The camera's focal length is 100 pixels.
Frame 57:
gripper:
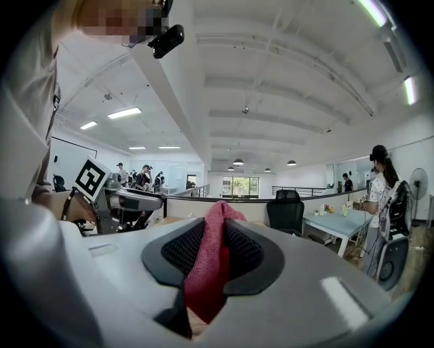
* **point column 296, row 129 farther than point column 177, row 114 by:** 2.41 meters
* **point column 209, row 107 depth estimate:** 3.19 meters
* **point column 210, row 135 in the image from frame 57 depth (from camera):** 4.89 meters
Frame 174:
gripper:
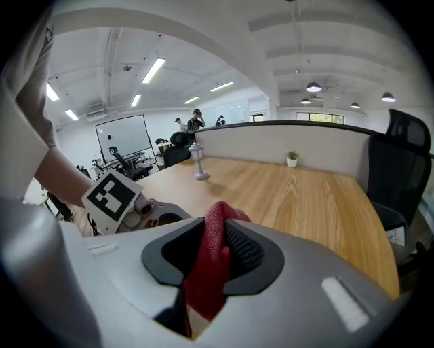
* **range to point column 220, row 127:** 0.78 meters
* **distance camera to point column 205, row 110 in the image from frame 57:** 3.20 meters
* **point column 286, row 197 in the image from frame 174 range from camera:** 0.32 meters
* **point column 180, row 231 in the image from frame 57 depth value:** 0.07 meters
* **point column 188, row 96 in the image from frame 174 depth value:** 5.07 meters
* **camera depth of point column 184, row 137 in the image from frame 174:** 0.98 meters
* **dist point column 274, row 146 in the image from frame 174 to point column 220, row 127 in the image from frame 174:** 0.43 meters
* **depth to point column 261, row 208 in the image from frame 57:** 1.21 meters
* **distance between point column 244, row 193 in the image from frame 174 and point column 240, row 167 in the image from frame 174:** 0.27 meters
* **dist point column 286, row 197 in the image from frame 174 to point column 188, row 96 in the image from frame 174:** 6.72 meters
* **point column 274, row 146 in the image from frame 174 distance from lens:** 0.58 meters
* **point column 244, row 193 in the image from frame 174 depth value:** 0.39 meters
